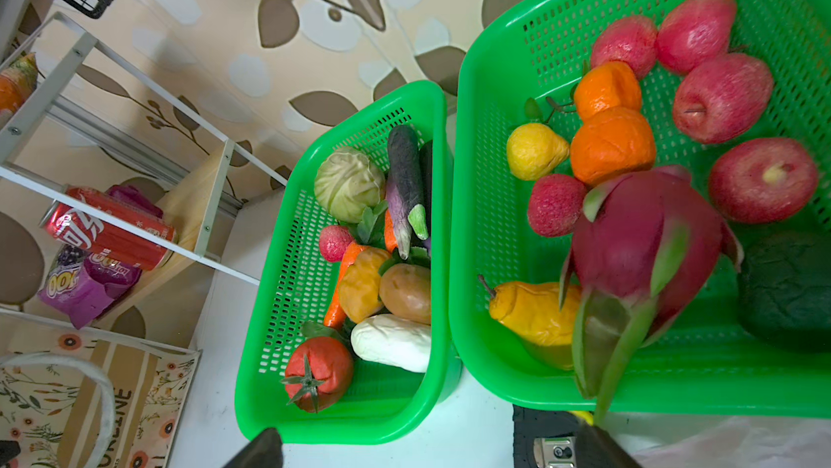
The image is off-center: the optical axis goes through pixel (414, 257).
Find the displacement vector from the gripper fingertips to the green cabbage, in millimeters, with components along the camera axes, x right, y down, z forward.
(-101, -141, 331)
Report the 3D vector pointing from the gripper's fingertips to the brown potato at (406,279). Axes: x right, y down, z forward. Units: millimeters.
(-23, -28, 244)
